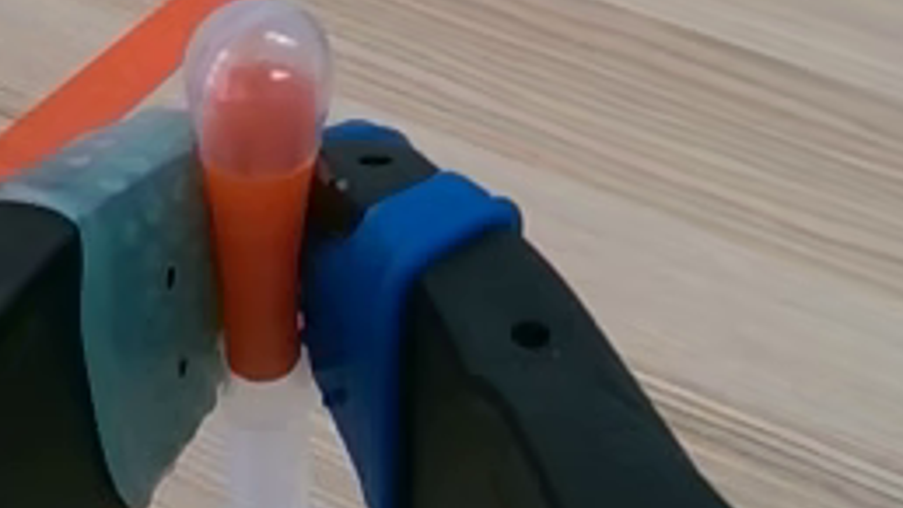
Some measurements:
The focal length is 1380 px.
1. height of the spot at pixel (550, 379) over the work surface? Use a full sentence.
Measured up from the work surface, the spot at pixel (550, 379) is at 0.151 m.
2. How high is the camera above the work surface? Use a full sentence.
The camera is 0.212 m above the work surface.
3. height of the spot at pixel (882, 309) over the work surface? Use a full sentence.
Relative to the work surface, the height of the spot at pixel (882, 309) is 0.000 m.
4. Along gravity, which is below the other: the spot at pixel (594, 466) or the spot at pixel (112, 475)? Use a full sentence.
The one that's lower is the spot at pixel (112, 475).
